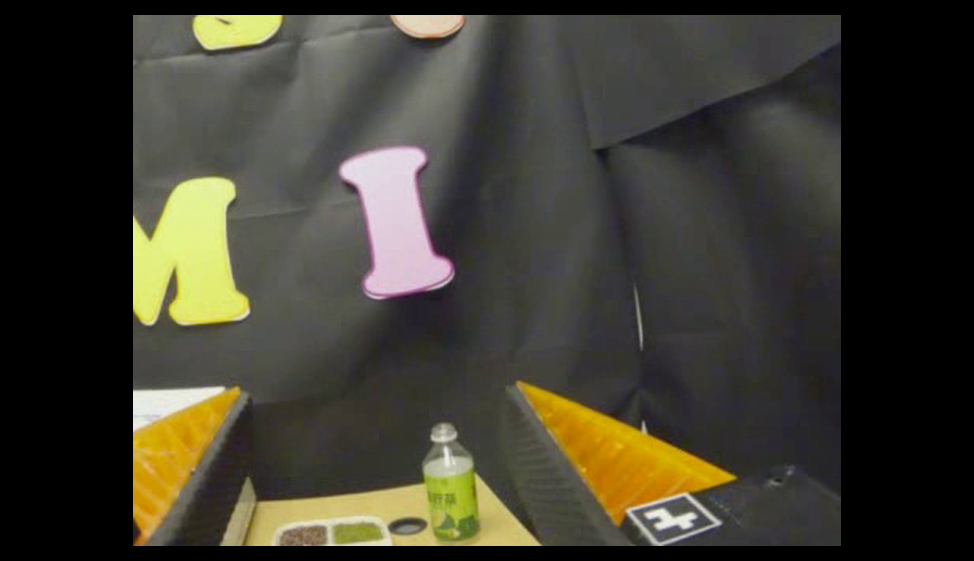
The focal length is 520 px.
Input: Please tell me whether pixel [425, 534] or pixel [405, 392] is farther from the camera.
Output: Pixel [405, 392]
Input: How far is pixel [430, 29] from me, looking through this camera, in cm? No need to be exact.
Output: 93 cm
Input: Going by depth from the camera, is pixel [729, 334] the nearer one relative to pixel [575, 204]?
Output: Yes
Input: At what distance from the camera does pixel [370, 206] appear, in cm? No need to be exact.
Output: 89 cm
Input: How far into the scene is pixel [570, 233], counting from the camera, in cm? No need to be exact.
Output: 99 cm
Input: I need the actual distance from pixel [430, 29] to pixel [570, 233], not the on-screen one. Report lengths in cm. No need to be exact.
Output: 56 cm
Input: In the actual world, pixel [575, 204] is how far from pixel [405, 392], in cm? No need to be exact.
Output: 52 cm
